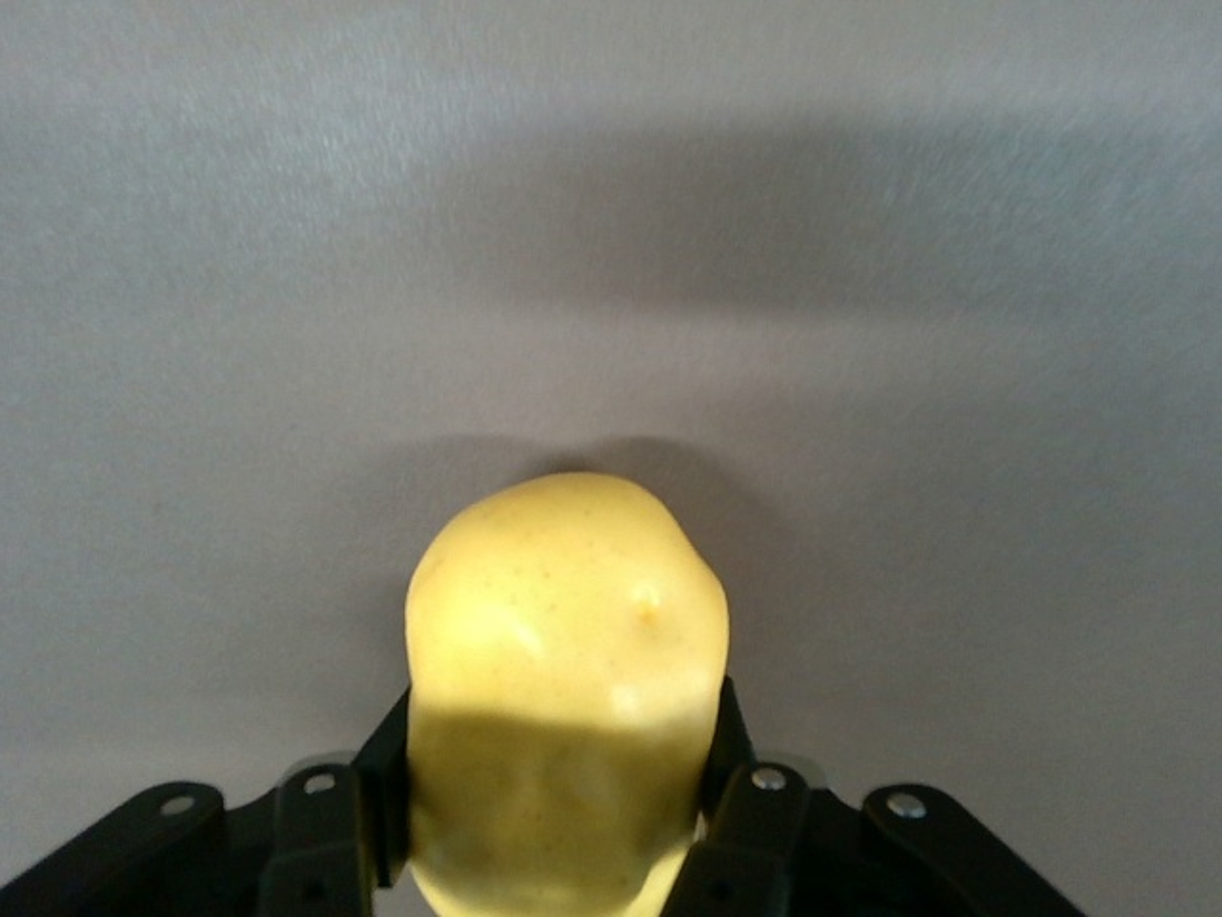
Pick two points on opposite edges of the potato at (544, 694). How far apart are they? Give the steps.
Physical size ≈ 5.2 cm
Opposite edges: (411, 694), (716, 694)
Apparent size = 716 - 411 = 305 px
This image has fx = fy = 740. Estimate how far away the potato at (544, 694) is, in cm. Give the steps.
Depth = focal length · physical size / apparent size = 740 · 5.2 / 305 = 12.6 cm
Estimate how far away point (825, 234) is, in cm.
13.7
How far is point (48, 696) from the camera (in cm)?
18.2
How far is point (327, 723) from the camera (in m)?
0.181
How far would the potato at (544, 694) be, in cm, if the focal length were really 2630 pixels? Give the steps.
Depth = focal length · physical size / apparent size = 2630 · 5.2 / 305 = 44.8 cm
